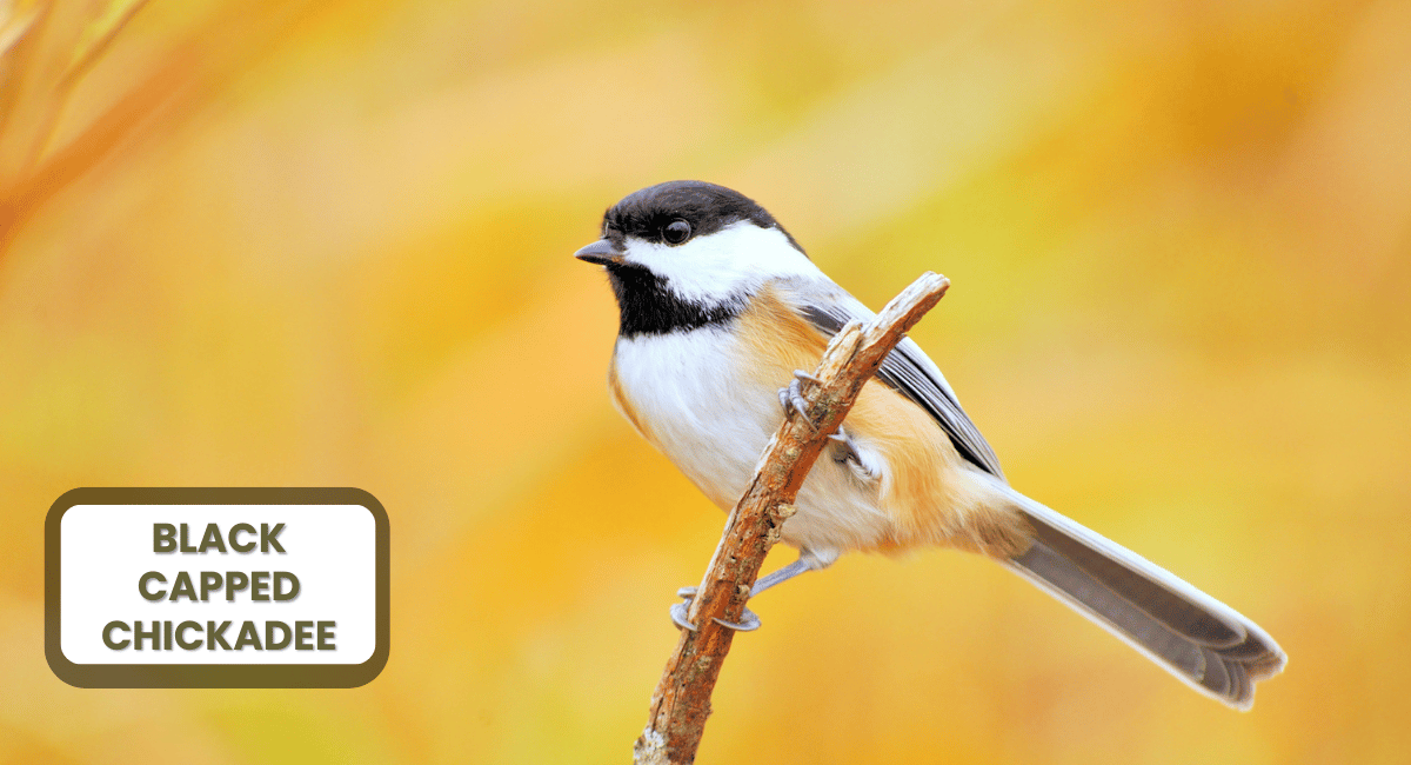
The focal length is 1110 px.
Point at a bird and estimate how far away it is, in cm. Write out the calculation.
Pixel: (890, 440)
Endpoints: (580, 248), (1251, 700)
Apparent span = √((1251 − 580)² + (700 − 248)²) = 809 px
Physical span ≈ 12.5 cm
Depth = focal length × physical span ÷ apparent span = 1110 × 12.5 ÷ 809 = 17.2 cm
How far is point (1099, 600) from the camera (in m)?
0.180
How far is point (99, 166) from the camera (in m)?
0.189
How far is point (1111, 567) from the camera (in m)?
0.176
